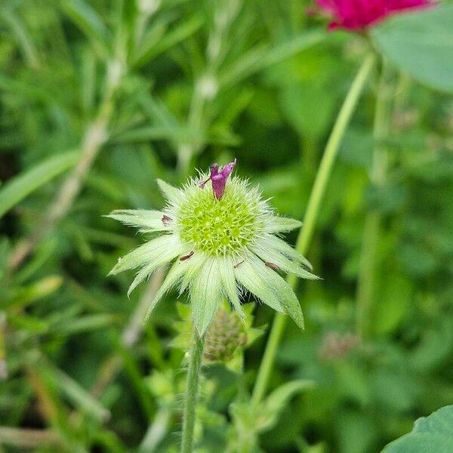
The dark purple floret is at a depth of 161 mm.
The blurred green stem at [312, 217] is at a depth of 212 mm.
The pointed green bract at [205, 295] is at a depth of 153 mm.
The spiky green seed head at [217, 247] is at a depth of 164 mm.
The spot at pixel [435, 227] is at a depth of 298 mm.
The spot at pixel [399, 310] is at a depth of 302 mm.
